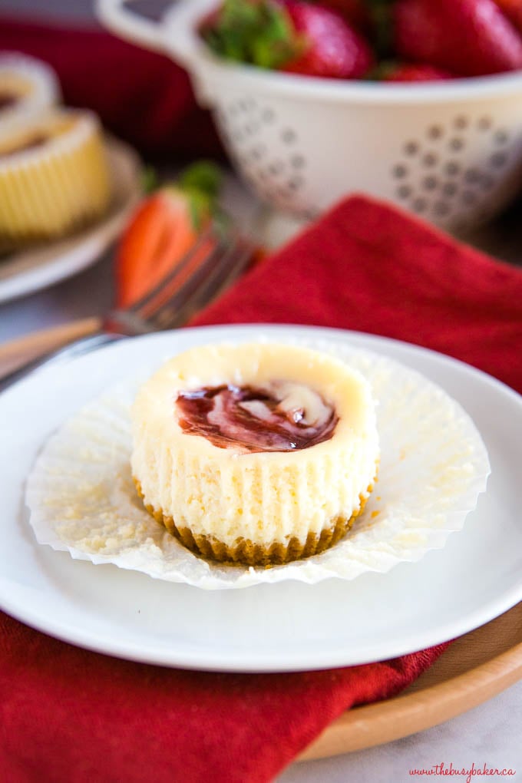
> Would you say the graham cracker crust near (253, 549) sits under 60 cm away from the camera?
Yes
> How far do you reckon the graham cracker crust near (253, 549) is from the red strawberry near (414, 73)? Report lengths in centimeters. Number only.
24.2
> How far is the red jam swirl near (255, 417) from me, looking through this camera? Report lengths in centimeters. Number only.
33.8
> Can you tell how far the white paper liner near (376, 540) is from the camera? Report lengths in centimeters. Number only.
31.8
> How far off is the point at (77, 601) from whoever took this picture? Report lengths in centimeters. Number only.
30.6
